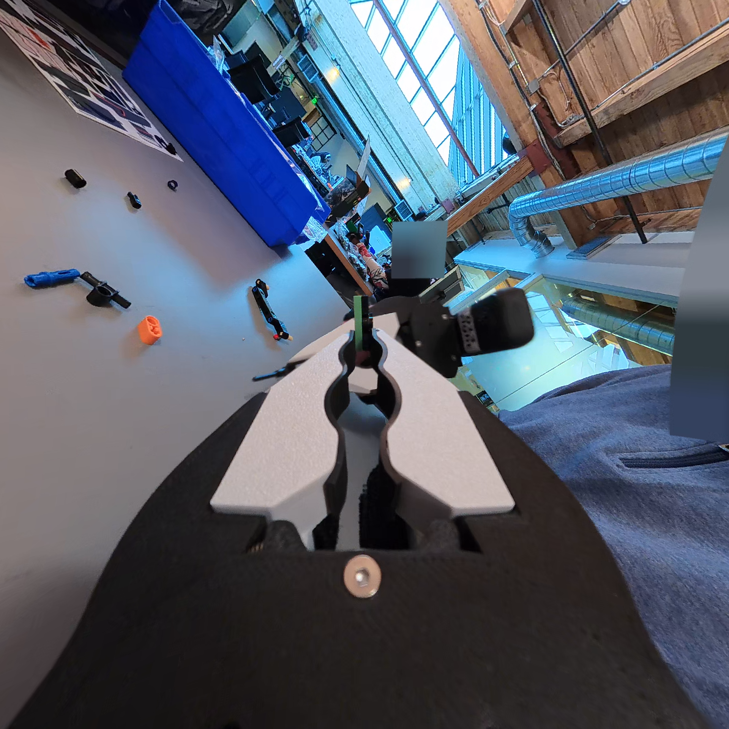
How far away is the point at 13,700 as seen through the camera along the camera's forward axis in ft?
0.24

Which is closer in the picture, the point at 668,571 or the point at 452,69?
the point at 668,571

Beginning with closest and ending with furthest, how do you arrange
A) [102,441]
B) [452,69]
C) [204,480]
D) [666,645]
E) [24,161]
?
[204,480], [102,441], [666,645], [24,161], [452,69]

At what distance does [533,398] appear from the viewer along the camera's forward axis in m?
3.50

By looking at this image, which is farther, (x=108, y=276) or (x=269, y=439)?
(x=108, y=276)

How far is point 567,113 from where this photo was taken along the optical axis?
133.97 inches

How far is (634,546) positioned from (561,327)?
456.7 centimetres

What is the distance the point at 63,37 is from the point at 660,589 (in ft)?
2.20

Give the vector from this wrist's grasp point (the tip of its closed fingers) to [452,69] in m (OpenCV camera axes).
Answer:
(1.356, -4.554, 4.589)

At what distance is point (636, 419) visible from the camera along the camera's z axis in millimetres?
261

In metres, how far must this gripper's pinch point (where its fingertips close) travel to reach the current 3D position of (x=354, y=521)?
0.16

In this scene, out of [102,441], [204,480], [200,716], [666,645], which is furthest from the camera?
[666,645]

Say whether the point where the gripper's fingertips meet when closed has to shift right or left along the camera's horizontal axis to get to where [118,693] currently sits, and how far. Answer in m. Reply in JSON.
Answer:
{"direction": "left", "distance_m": 0.031}

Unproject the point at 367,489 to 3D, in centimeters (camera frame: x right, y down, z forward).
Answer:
(0.3, 11.2, 27.4)

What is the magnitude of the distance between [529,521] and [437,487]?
0.02 m

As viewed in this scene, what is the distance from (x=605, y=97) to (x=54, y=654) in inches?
181.48

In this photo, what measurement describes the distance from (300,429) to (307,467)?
1.3 cm

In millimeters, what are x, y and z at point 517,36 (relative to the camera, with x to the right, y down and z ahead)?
(1601, -3436, 3205)

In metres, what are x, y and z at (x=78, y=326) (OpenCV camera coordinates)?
(-0.135, -0.018, 0.144)

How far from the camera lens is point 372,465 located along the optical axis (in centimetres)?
31.6

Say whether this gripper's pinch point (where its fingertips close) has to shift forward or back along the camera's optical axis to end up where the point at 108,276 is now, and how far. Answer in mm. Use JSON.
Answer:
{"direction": "forward", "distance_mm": 25}

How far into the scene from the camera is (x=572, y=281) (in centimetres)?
347.7

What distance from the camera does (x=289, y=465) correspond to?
0.236 feet

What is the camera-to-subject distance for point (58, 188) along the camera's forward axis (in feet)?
0.61

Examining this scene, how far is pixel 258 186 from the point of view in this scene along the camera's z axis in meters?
0.44

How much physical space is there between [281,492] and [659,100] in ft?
13.83

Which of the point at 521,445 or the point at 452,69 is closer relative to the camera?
the point at 521,445
